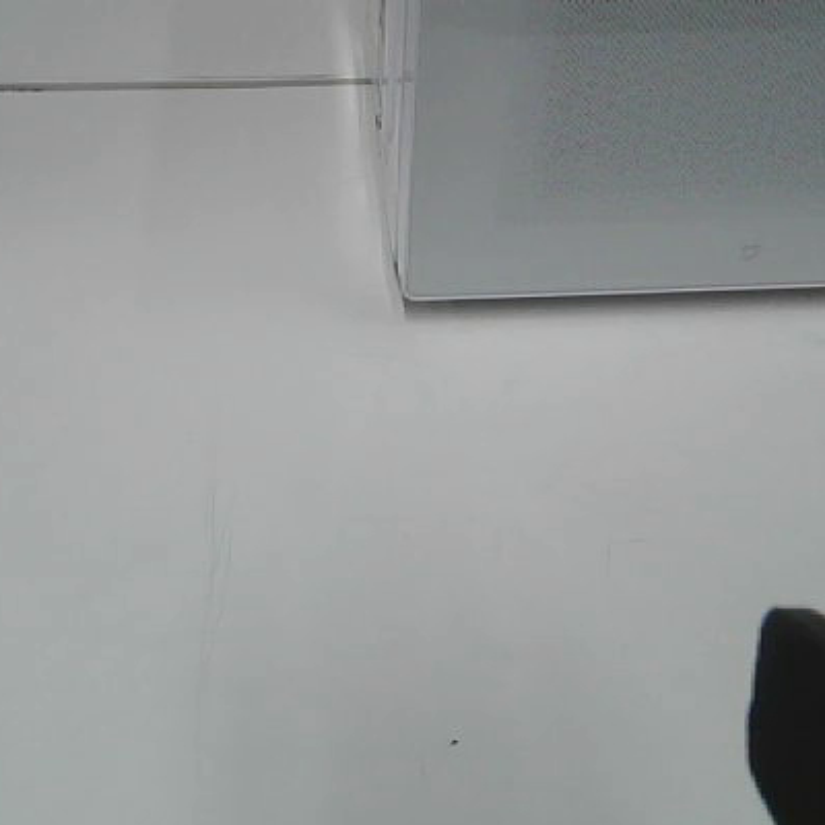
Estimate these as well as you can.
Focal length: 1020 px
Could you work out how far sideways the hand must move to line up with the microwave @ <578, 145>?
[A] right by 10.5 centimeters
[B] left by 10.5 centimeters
[A]

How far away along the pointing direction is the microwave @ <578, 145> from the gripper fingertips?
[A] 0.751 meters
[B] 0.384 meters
[B]

